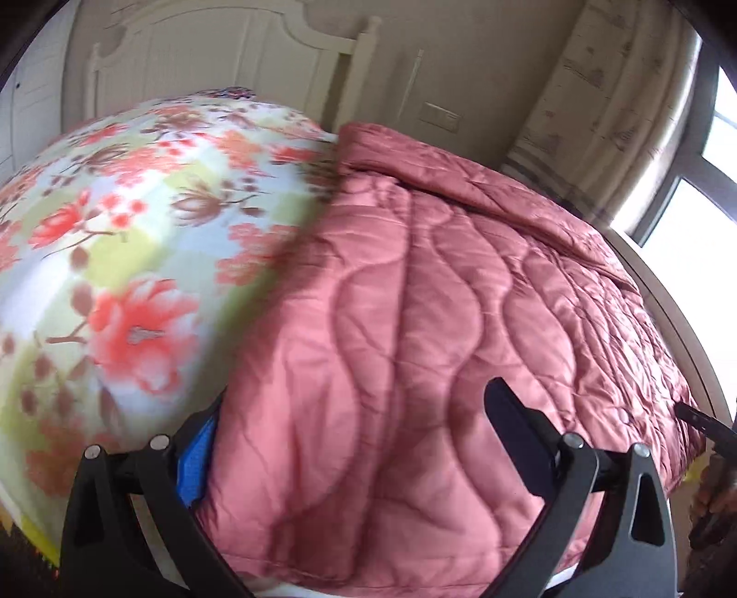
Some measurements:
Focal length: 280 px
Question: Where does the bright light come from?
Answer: Bright daylight comes through the window on the right, which looks washed out.

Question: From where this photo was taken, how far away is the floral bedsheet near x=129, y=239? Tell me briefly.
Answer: The floral bedsheet near x=129, y=239 sits 143 millimeters from the camera.

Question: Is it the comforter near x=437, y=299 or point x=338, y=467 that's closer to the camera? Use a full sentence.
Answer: Looking at the comforter near x=437, y=299 and point x=338, y=467, what sits nearer the lens is point x=338, y=467.

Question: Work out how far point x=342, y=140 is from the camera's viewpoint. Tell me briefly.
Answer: Point x=342, y=140 lies at roughly 308 millimeters from the camera.

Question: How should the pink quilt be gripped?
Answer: Pinch it firmly at an edge or corner and move it slowly so that it doesn't bunch up.

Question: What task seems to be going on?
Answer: Folding or spreading a quilt on a bed

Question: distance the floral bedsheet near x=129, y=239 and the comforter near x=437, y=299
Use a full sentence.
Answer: The real-world distance between the floral bedsheet near x=129, y=239 and the comforter near x=437, y=299 is approximately 212 millimeters.

